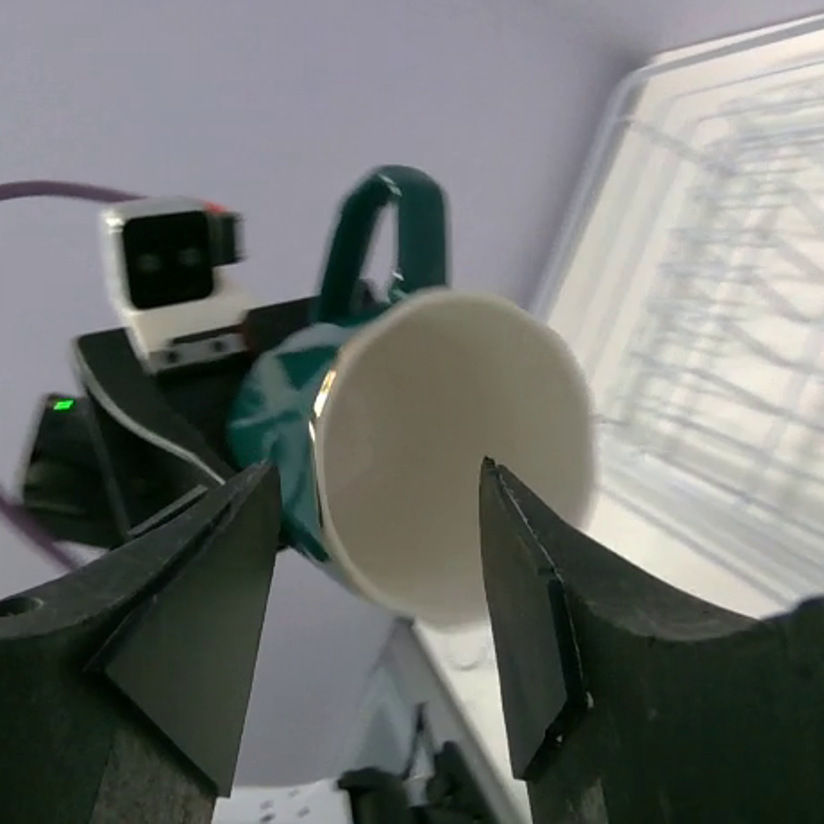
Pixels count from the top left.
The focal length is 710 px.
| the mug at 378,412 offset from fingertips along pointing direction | 4.8cm. |
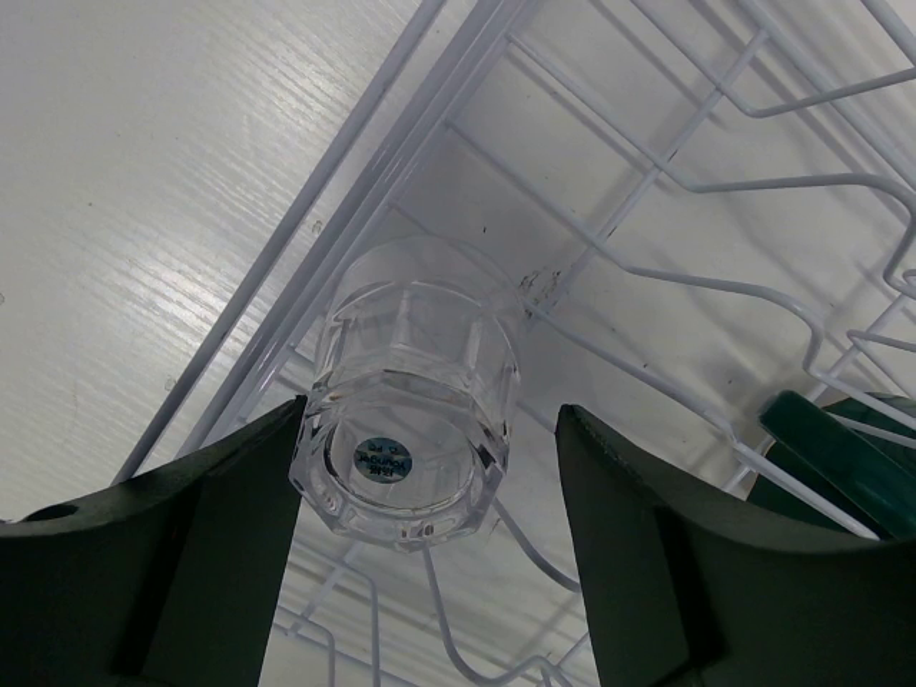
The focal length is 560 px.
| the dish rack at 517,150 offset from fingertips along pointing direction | 9.3cm. |
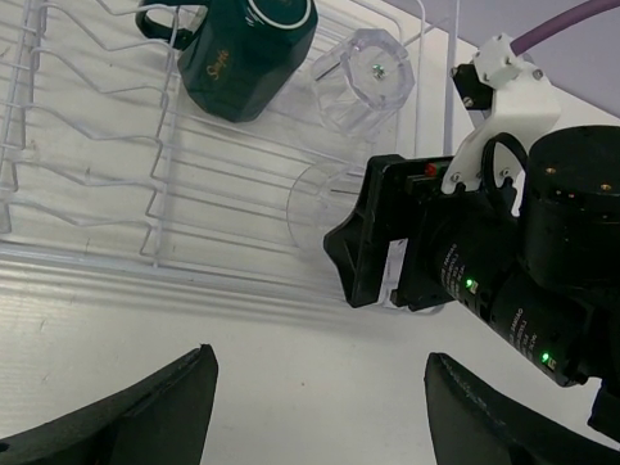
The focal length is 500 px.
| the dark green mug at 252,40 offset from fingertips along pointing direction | 26.4cm. |
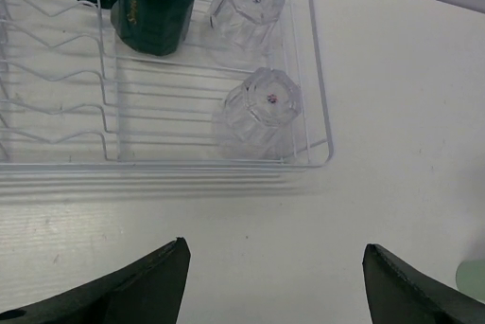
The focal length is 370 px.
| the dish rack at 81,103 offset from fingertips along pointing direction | 26.2cm. |
